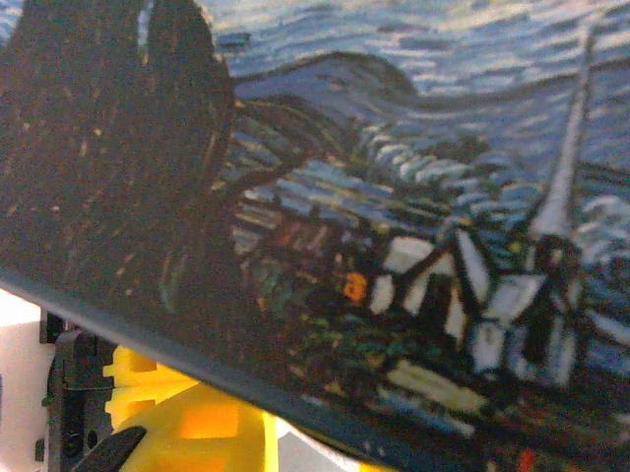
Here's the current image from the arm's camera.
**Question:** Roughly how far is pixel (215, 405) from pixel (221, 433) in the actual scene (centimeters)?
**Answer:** They're about 0.6 cm apart.

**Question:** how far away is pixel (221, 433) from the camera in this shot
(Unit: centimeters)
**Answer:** Estimated at 6.4 cm.

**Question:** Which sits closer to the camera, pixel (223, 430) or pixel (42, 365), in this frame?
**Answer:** The closer one is pixel (223, 430).

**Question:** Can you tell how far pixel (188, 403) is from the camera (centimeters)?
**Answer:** 7.0 cm, roughly.

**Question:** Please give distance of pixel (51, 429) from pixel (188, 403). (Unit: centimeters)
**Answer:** About 10.1 cm apart.

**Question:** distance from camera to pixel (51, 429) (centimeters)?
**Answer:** 13.5 cm or so.

